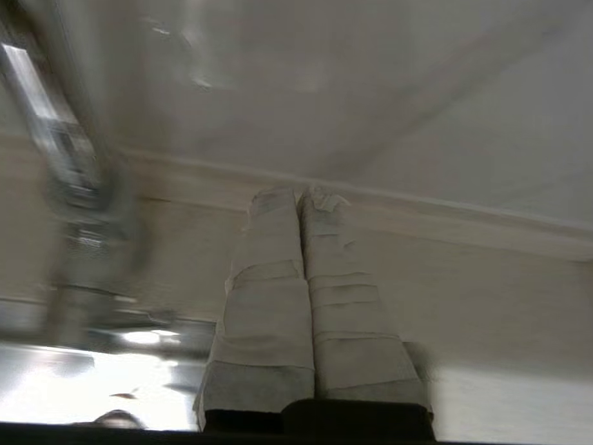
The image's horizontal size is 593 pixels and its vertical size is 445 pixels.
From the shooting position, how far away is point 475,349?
358mm

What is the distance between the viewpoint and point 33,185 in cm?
30.2

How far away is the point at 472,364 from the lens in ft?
1.158

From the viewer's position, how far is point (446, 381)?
0.344 meters

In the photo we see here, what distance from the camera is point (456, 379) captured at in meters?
0.346

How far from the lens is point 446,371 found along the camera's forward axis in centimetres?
34.7

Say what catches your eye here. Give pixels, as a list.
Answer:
- blurred faucet (67, 165)
